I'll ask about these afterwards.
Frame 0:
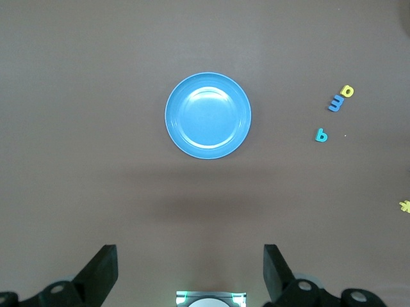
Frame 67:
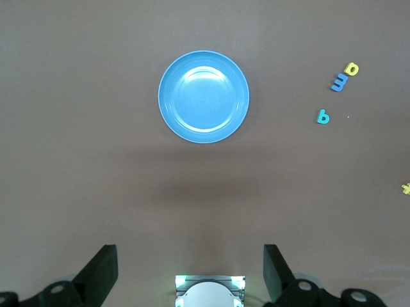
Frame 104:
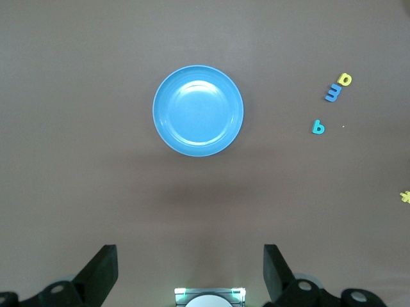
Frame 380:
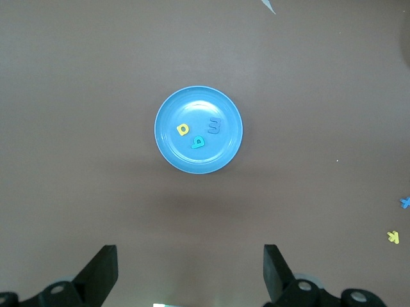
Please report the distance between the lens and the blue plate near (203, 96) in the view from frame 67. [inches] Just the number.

21.8

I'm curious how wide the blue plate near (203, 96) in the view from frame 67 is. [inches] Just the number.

7.8

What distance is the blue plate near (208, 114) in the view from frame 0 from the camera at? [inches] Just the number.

23.1

